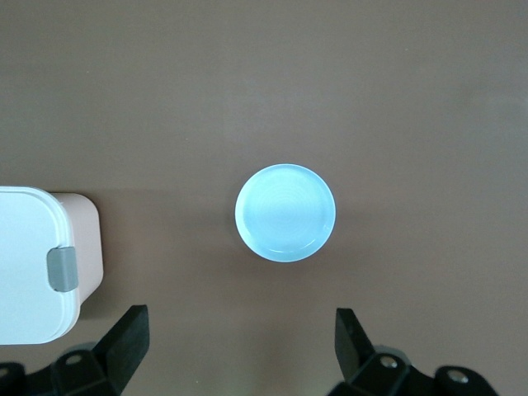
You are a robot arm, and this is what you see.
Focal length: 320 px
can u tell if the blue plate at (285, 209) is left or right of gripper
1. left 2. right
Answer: 2. right
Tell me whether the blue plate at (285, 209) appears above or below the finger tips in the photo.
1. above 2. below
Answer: 1. above
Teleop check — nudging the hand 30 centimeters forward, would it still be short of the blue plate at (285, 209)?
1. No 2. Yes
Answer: 2. Yes
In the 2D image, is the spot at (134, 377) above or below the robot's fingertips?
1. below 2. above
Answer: 1. below
